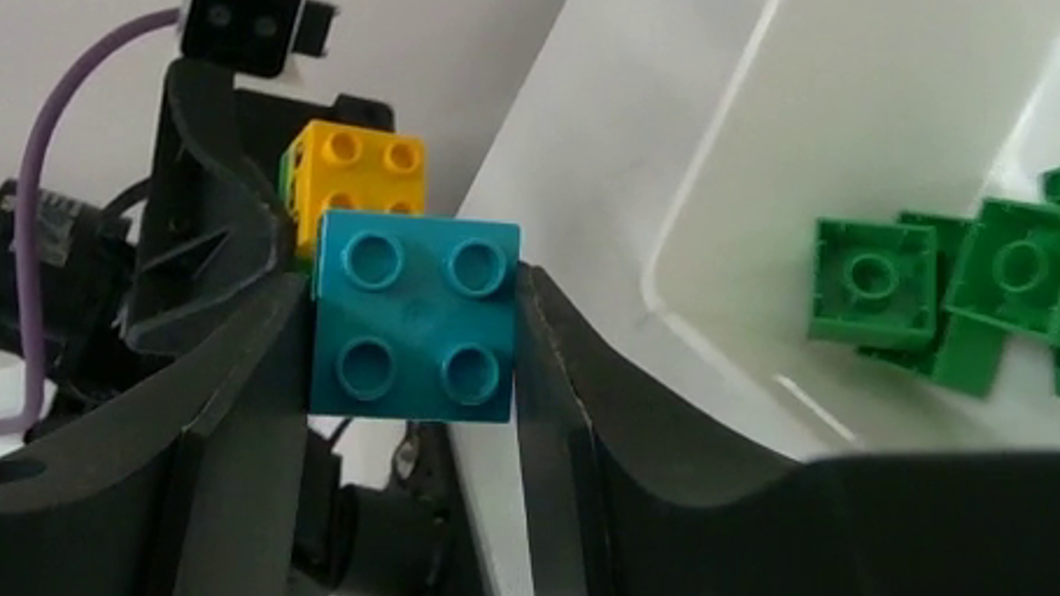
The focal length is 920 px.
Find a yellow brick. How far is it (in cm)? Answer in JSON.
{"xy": [341, 168], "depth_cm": 23.1}
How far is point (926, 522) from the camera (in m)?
0.032
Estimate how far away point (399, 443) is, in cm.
64.6
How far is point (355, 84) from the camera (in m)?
0.736
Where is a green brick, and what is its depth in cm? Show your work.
Location: (874, 296)
Edges: (871, 345), (879, 224)
Size in pixels = √((879 - 871)² + (345 - 224)²) = 121 px
Physical size ≈ 3.5 cm
Distance from the camera = focal length × physical size / size in pixels = 920 × 3.5 / 121 = 26.6 cm
